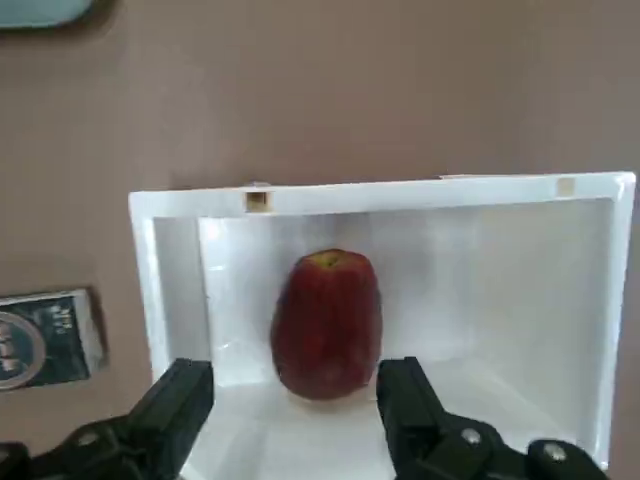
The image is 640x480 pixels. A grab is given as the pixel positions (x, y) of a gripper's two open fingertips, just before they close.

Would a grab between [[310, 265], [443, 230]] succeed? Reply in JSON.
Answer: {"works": false, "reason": "finger_hits_object"}

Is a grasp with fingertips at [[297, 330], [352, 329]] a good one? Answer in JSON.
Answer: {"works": false, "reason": "too_narrow"}

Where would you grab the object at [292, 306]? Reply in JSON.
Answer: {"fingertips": [[252, 319], [393, 321]]}

